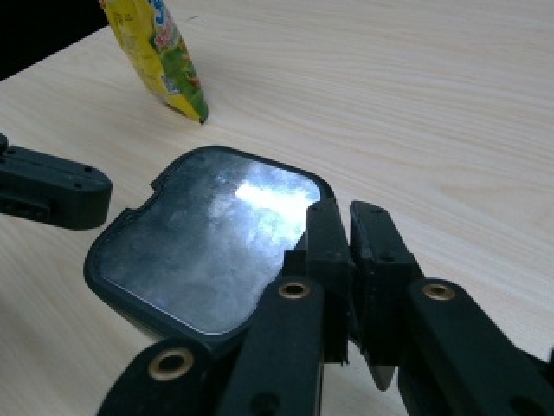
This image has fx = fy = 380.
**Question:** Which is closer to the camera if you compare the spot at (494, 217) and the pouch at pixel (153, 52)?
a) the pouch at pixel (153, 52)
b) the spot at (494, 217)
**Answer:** b) the spot at (494, 217)

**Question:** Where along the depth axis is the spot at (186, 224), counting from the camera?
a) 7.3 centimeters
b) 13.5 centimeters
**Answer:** b) 13.5 centimeters

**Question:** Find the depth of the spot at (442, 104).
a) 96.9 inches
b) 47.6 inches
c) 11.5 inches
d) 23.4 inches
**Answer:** c) 11.5 inches

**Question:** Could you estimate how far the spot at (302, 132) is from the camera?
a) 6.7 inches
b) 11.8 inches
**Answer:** b) 11.8 inches

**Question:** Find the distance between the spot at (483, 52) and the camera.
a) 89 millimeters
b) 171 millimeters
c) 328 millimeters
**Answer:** c) 328 millimeters

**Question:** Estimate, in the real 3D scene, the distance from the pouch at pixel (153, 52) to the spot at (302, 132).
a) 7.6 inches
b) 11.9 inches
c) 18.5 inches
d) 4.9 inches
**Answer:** d) 4.9 inches

